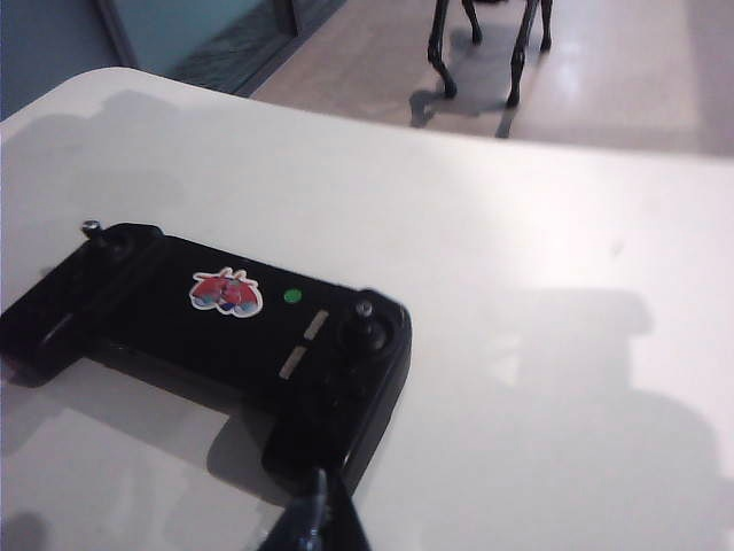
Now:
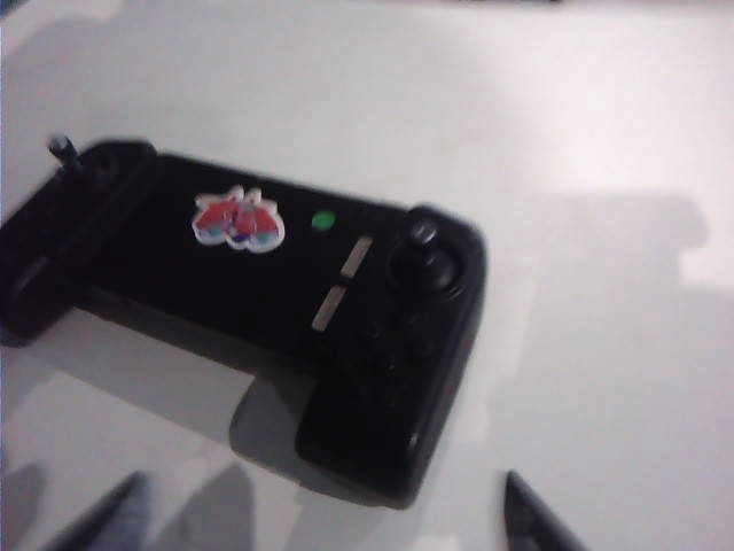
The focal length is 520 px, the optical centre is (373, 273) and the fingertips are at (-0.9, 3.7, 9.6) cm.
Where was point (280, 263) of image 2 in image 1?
[257, 326]
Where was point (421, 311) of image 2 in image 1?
[360, 365]
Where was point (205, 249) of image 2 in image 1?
[199, 313]
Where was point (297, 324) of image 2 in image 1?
[267, 373]
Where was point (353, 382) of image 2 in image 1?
[306, 414]
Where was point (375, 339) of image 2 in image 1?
[325, 384]
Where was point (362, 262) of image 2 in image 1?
[320, 328]
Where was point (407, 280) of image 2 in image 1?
[351, 343]
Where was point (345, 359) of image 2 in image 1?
[302, 398]
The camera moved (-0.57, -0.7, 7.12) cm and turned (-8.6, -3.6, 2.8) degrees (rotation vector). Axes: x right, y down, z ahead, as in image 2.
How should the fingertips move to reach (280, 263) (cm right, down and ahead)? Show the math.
In image 1: (257, 326)
Lens distortion: small, but there's too little parallax to triangulate reliably
Depth by eye ≈ 21.4 cm
Right of the camera = (x - centre x) · depth / focal length = (280 - 373) · 21.4 / 520 = -3.8 cm
Down from the camera = (y - centre y) · depth / focal length = (263 - 273) · 21.4 / 520 = -0.4 cm
Offset = (right, down, depth) - fingertips = (-3.8, -0.4, 21.4) - (-0.9, 3.7, 9.6) = (-2.9, -4.1, 11.8) cm
Would closing now pinch that exact spot? no
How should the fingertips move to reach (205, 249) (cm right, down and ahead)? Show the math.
In image 1: (199, 313)
Lens distortion: small
Corrected for the turn = (199, 313) rotated by (8.6, 3.6, -2.8) degrees = (235, 242)
Parallax in x = 235 - 205 = 30 px
Pixels from centre = 235 - 373 = -138 px
Depth = (focal length · move right - pixels from centre · move ahead) / parallax = (520 · (-0.57) - (-138) · 7.12) / 30 = (-296.4 - (-982.56)) / 30 = 686.16 / 30 = 22.9 cm
Right of the camera = (x - centre x) · depth / focal length = (205 - 373) · 22.9 / 520 = -7.4 cm
Down from the camera = (y - centre y) · depth / focal length = (249 - 273) · 22.9 / 520 = -1.1 cm
Offset = (right, down, depth) - fingertips = (-7.4, -1.1, 22.9) - (-0.9, 3.7, 9.6) = (-6.5, -4.8, 13.3) cm
Would closing now pinch that exact spot? no
